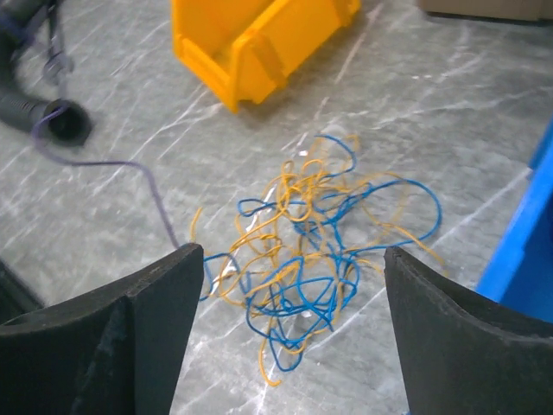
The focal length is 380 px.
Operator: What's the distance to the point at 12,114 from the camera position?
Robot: 46.4 cm
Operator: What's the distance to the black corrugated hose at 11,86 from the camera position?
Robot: 52.2 cm
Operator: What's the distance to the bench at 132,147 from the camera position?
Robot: 43.3 cm
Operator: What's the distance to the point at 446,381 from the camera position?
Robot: 8.1 cm
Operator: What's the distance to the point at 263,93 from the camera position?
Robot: 37.2 cm
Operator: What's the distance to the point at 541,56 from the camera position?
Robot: 28.9 cm
